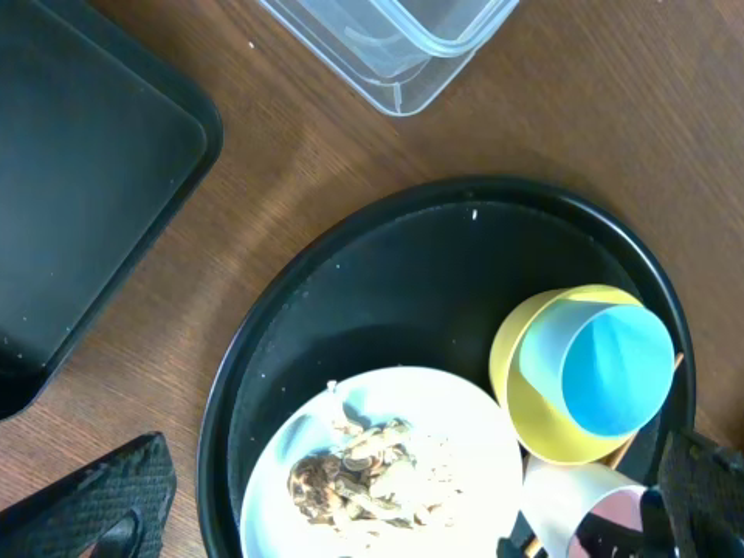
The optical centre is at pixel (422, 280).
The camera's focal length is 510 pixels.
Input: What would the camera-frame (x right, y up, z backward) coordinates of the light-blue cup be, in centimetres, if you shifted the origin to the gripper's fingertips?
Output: (12.2, -2.3, -22.3)
